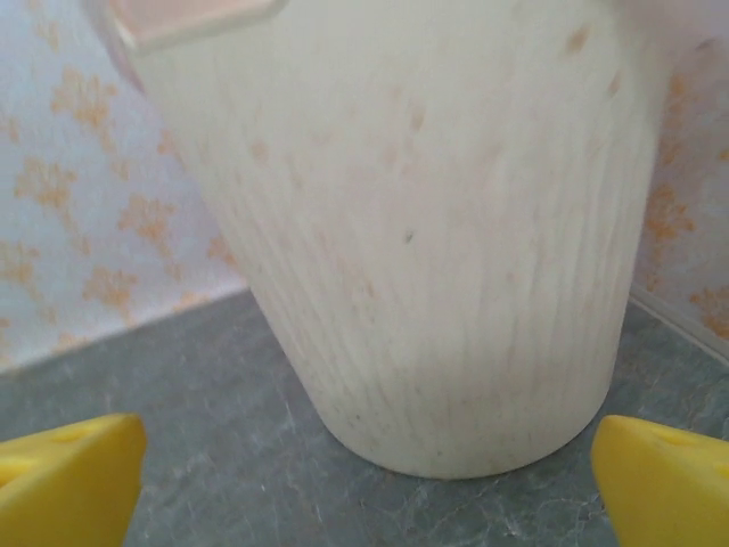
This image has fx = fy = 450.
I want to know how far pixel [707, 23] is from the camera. Around 0.131 meters.
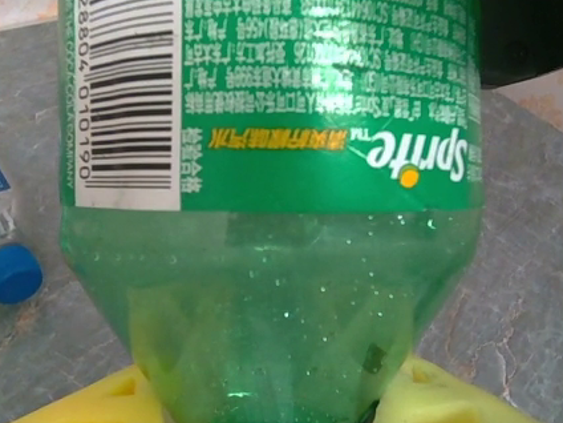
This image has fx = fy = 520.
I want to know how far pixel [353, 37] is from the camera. Around 0.051 meters.
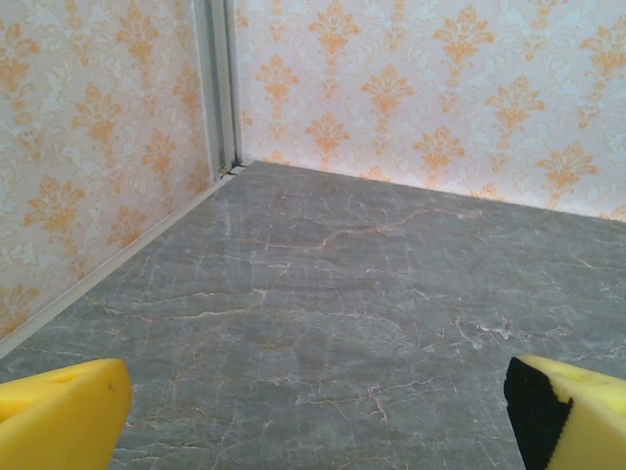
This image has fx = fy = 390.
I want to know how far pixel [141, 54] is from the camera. Around 0.383 meters.
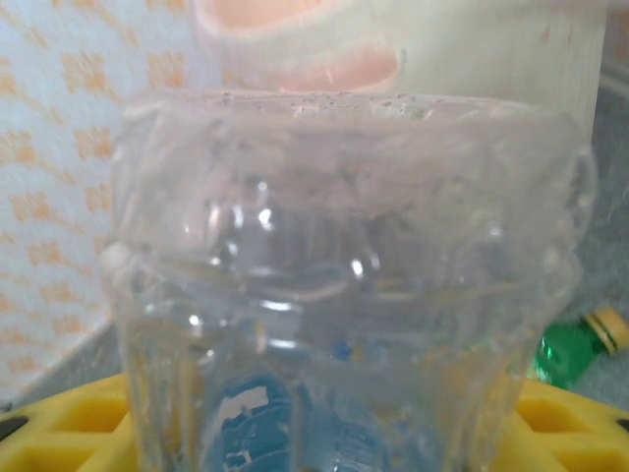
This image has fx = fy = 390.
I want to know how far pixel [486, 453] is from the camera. Around 0.063 meters.
